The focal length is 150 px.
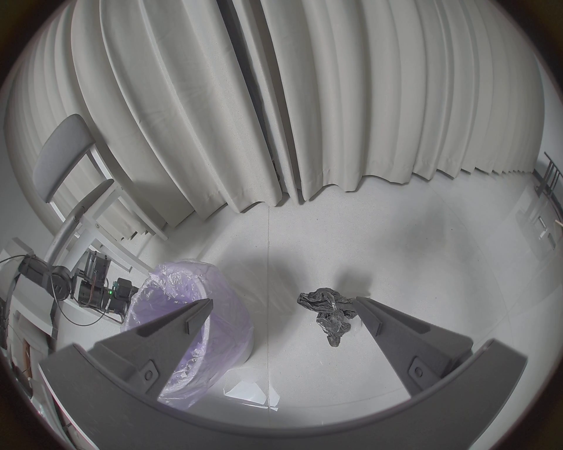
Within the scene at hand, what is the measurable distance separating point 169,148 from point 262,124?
369 mm

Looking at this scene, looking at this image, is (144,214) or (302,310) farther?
(144,214)

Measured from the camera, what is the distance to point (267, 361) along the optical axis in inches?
11.97

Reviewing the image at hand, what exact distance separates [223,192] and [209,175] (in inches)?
4.79

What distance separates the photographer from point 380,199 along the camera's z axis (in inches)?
22.07

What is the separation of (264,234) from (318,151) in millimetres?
374

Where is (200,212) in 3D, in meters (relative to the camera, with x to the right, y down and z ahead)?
(-0.392, -0.060, 0.680)

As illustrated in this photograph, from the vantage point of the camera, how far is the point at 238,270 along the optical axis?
504 millimetres

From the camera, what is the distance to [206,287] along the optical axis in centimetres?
21.9

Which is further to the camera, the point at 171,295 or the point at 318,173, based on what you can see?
the point at 318,173

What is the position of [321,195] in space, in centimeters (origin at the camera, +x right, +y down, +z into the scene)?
(17.8, -13.1, 65.5)

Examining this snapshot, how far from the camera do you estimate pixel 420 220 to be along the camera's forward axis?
0.449 m

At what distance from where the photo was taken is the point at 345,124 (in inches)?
16.76

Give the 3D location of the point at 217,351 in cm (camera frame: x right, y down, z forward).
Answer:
(-9.2, 18.3, 17.0)

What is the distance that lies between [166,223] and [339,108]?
3.513 ft

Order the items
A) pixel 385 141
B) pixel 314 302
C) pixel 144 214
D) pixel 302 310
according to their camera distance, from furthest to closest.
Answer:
pixel 144 214, pixel 385 141, pixel 302 310, pixel 314 302

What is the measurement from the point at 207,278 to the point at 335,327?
0.840ft

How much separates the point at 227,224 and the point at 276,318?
464mm

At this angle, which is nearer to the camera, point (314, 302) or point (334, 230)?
point (314, 302)

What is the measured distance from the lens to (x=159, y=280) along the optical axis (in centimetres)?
25.1

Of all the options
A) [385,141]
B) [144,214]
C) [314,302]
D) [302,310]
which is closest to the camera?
[314,302]

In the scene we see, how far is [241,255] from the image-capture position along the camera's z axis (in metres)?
0.544

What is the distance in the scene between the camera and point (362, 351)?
10.51 inches
